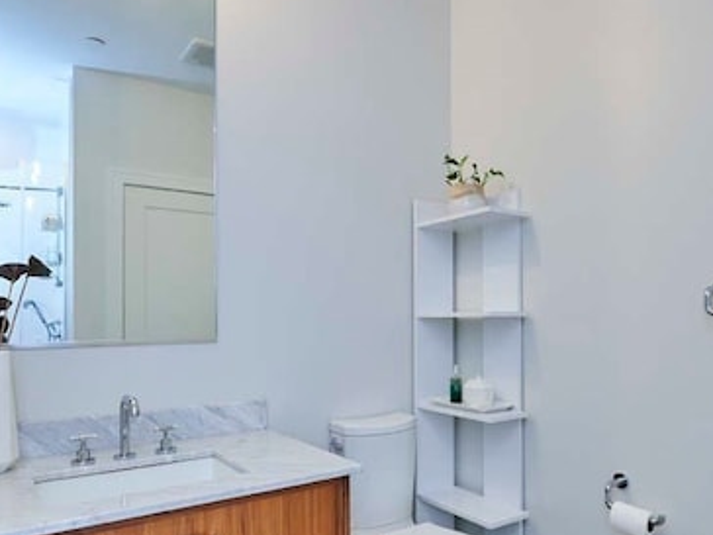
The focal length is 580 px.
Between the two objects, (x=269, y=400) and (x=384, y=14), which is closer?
(x=269, y=400)

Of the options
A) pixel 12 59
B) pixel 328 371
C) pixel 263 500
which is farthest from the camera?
pixel 328 371

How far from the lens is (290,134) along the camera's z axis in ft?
7.07

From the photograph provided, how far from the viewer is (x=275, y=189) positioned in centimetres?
210

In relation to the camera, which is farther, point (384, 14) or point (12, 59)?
point (384, 14)

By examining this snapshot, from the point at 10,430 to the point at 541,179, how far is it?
1.79 meters

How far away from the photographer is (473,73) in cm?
247

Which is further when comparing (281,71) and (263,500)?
(281,71)

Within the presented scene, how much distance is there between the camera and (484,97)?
94.2 inches

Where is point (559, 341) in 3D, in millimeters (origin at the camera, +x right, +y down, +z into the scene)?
(732, 268, 1978)

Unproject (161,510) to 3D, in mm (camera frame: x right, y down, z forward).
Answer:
(-393, 503, 1203)

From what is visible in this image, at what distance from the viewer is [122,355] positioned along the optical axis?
5.93 ft

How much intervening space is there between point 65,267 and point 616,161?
1.71 metres

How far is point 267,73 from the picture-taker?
2.13m

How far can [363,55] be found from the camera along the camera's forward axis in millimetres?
2357

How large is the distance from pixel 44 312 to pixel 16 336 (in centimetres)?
9

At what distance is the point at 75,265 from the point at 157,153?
1.39 ft

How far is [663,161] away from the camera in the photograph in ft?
5.53

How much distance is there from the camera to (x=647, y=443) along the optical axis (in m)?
1.66

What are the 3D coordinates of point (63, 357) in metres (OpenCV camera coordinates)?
(-0.82, 0.26, 1.74)

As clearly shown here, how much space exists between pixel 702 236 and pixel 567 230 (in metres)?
0.49

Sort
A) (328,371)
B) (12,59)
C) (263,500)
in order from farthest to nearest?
(328,371) > (12,59) > (263,500)

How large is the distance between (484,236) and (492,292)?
0.24 m
